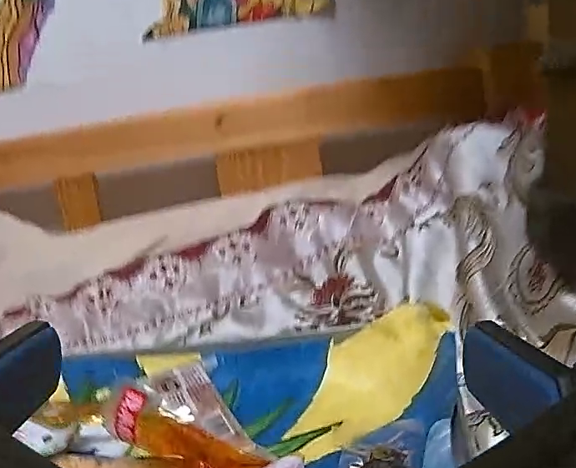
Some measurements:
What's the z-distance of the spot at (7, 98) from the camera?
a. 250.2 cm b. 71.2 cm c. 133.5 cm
b
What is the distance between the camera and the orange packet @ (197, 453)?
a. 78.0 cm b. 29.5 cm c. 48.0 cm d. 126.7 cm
b
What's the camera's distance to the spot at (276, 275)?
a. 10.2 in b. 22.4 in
b
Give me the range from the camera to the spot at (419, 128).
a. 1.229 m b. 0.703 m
b
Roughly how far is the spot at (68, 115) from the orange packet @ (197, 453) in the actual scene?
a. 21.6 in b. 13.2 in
a
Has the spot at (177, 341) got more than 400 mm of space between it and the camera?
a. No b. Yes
b
